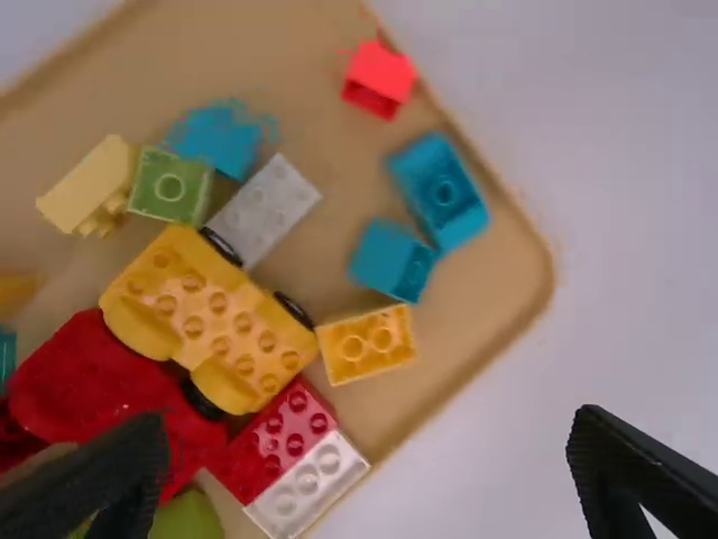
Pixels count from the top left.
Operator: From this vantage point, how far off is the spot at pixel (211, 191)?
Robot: The spot at pixel (211, 191) is at a depth of 234 millimetres.
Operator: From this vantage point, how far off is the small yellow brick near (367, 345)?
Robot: The small yellow brick near (367, 345) is at a depth of 230 millimetres.
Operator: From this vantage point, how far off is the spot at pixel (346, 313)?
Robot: The spot at pixel (346, 313) is at a depth of 248 millimetres.
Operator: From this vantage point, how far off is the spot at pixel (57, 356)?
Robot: The spot at pixel (57, 356) is at a depth of 207 millimetres.
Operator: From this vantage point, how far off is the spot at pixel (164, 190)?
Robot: The spot at pixel (164, 190) is at a depth of 213 millimetres.
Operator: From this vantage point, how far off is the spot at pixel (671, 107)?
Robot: The spot at pixel (671, 107) is at a depth of 275 millimetres.
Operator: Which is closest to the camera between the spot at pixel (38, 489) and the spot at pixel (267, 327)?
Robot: Between the spot at pixel (38, 489) and the spot at pixel (267, 327), the one more in the foreground is the spot at pixel (38, 489).
